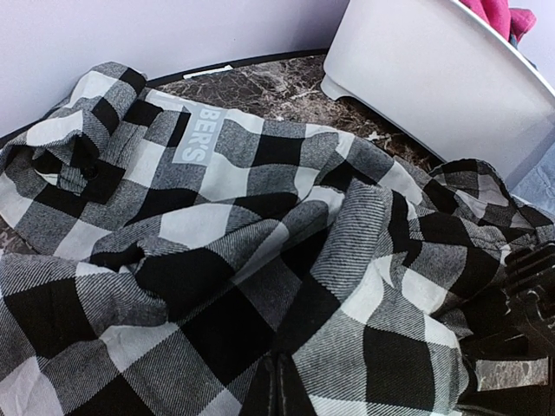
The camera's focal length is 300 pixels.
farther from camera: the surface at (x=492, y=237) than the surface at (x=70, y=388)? yes
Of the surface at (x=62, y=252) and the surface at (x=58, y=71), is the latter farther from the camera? yes
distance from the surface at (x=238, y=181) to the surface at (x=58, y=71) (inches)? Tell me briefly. That's roughly 7.0 inches.
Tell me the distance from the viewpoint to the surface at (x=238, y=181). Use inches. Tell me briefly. Maybe 8.2 inches.
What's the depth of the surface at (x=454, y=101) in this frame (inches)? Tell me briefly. The surface at (x=454, y=101) sits about 9.5 inches away.
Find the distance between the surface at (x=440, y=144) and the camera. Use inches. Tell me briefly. The camera is 11.3 inches from the surface at (x=440, y=144).
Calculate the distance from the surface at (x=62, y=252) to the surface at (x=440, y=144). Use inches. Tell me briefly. About 13.9 inches apart.
